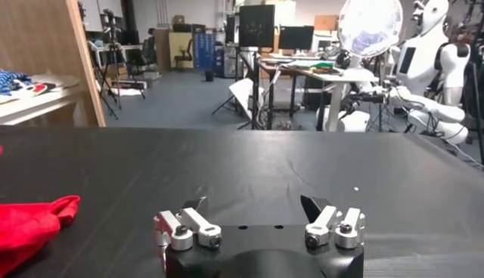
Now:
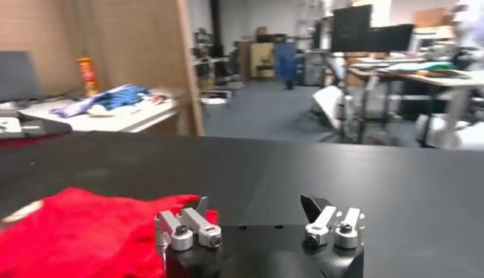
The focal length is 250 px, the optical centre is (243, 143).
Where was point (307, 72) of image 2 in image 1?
[225, 64]
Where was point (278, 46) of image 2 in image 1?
[197, 37]
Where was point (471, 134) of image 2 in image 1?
[350, 121]
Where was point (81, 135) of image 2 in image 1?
out of view
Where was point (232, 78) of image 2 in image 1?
[148, 68]
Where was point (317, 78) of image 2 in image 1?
[232, 71]
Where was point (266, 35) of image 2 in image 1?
[184, 24]
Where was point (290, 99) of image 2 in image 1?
[209, 90]
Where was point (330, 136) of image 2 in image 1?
[245, 125]
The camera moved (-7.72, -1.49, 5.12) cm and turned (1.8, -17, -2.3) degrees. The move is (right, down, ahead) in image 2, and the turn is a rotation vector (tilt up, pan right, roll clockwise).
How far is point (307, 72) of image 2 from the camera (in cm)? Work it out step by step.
Match in image 1: (225, 64)
Lens distortion: small
With the camera's turn undone = (225, 64) rotated by (-1.8, 17, 2.3) degrees = (303, 72)
Parallax in x = 303 - 307 = -4 px, too small to triangulate
Depth ≈ 598.5 cm
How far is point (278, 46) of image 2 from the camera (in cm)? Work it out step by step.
Match in image 1: (197, 37)
Lens distortion: small
With the camera's turn undone = (197, 37) rotated by (-1.8, 17, 2.3) degrees = (276, 47)
Parallax in x = 276 - 278 = -2 px, too small to triangulate
Depth ≈ 724.4 cm
